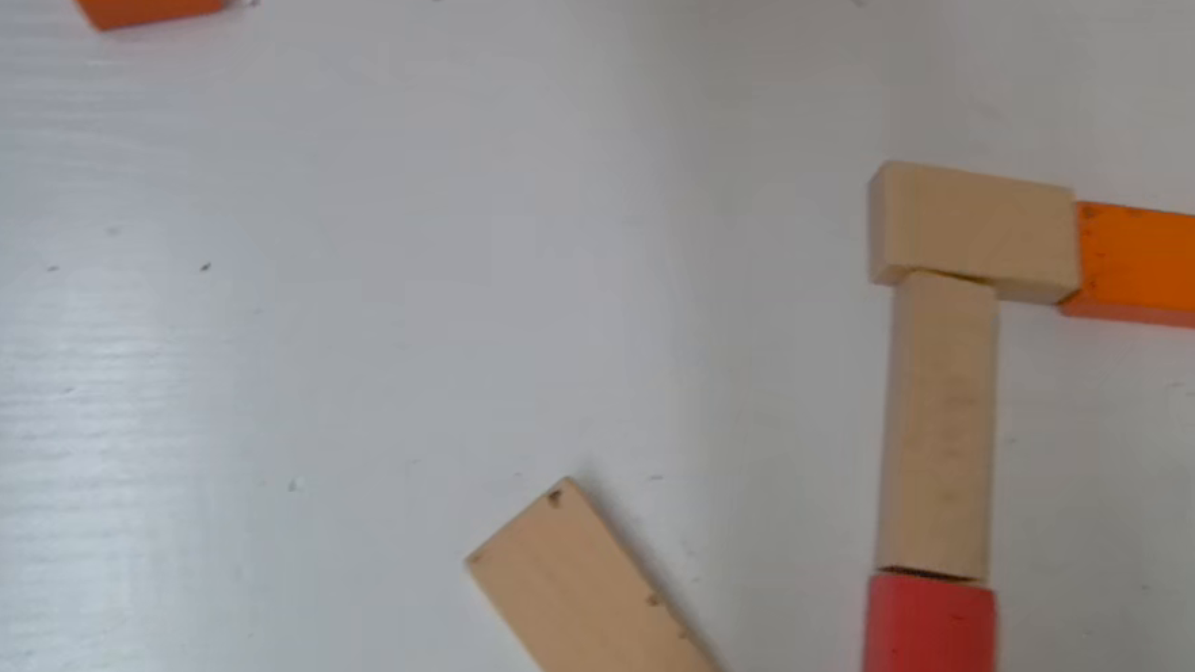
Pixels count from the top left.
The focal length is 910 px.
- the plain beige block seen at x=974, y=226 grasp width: 3.0 cm.
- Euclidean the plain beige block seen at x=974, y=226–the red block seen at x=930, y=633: 10.7 cm.
